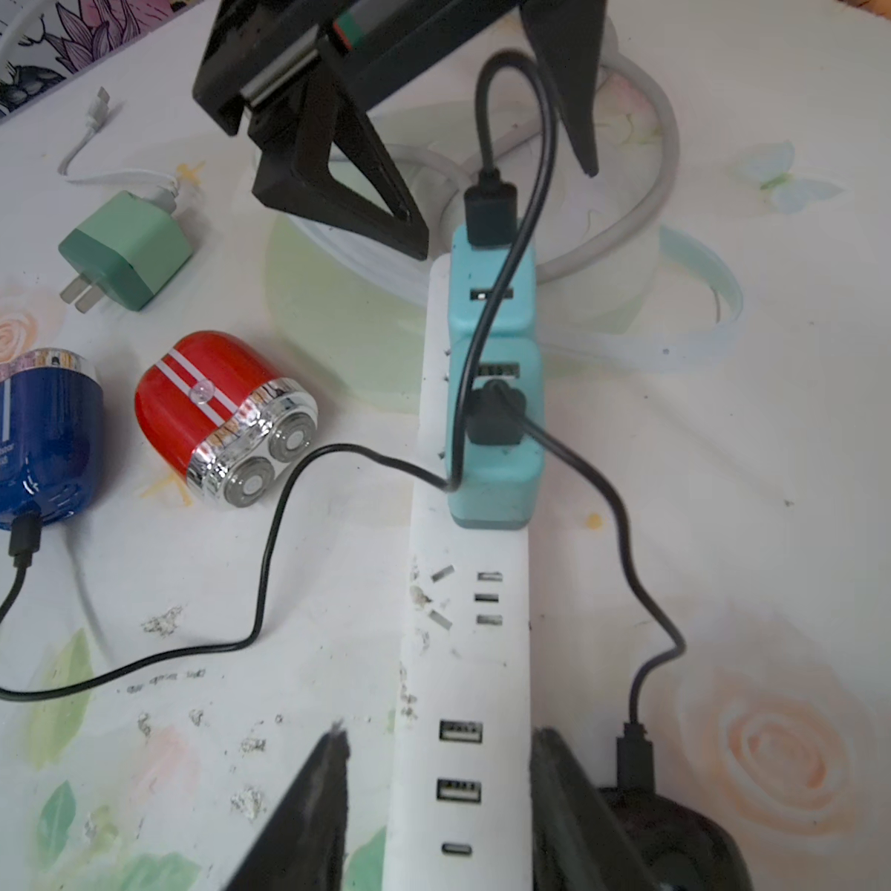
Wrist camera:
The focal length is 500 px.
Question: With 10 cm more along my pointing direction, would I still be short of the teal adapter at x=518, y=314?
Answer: No

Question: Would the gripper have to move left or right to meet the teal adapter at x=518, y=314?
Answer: Right

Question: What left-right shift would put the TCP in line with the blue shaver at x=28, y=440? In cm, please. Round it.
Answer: 16 cm left

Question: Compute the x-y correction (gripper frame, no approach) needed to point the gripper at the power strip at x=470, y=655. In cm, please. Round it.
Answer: 1 cm right, 3 cm down

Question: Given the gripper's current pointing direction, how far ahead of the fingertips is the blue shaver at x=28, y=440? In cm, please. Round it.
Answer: About 12 cm

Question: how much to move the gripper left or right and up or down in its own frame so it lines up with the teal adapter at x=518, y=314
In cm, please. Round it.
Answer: 2 cm right, 6 cm up

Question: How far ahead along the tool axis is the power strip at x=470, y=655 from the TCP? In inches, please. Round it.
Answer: About 2 in

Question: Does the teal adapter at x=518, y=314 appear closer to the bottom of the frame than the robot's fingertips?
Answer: No

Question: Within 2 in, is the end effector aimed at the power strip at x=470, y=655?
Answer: Yes

